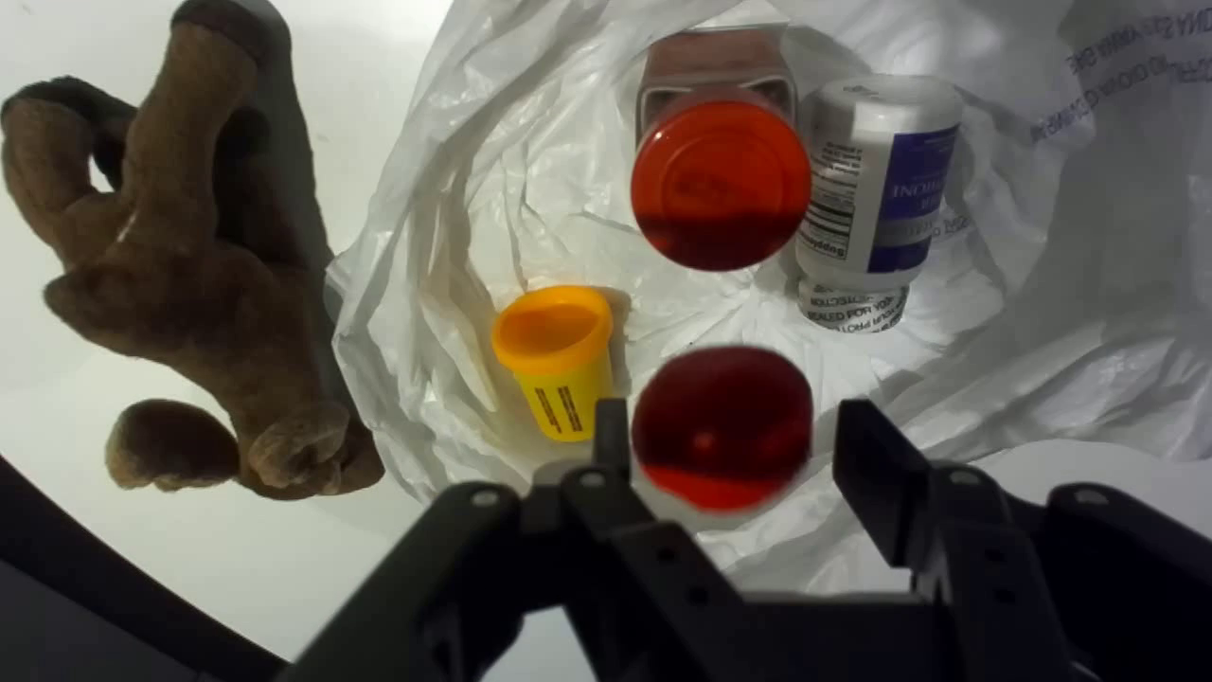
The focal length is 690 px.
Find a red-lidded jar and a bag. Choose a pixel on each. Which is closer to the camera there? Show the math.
Red-lidded jar: pixel (721, 178), depth ≈ 16.6 cm
Bag: pixel (1049, 347), depth ≈ 24.7 cm
Comparison: 16.6 < 24.7
Closer to the camera: red-lidded jar
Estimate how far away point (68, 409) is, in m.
0.39
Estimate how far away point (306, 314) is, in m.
0.30
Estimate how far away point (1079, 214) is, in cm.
24.4
